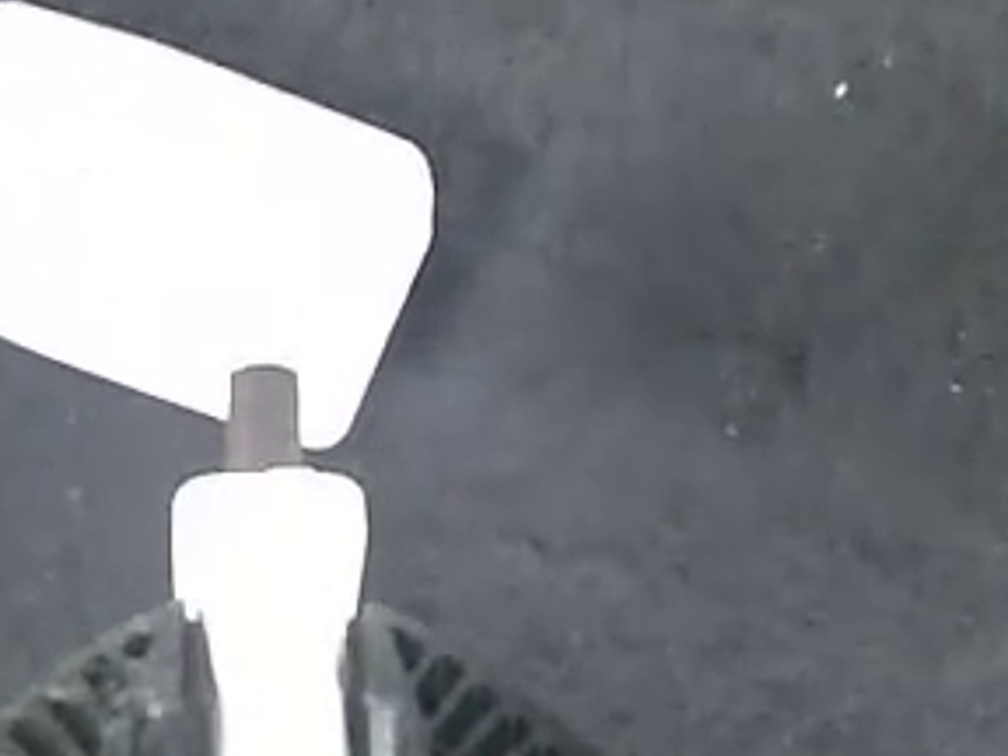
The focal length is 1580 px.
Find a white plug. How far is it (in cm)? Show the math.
Position in the image: (124, 204)
Endpoints: (70, 365), (186, 57)
Size in the image = sqrt((186 - 70)^2 + (365 - 57)^2) = 329 px
Physical size ≈ 3.2 cm
Depth = focal length * physical size / size in the image = 1580 * 3.2 / 329 = 15.4 cm
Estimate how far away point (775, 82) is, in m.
0.16
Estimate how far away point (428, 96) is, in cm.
16.2
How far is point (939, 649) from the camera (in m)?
0.19
